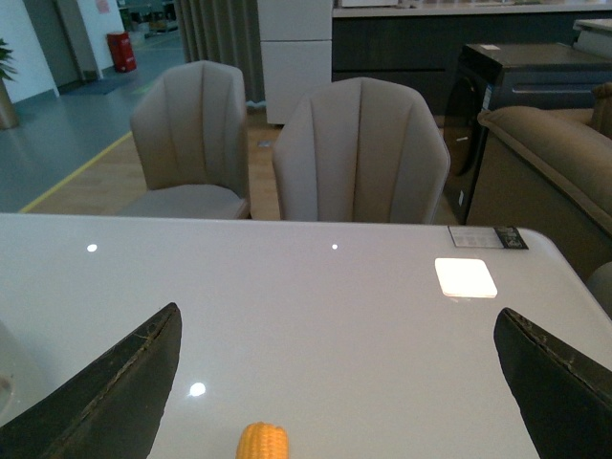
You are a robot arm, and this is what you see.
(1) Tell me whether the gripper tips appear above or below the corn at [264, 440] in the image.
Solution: above
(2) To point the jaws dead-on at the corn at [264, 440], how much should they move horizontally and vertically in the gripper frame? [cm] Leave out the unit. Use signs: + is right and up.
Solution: -4.9, -28.8
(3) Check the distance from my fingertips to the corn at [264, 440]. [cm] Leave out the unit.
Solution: 32.4
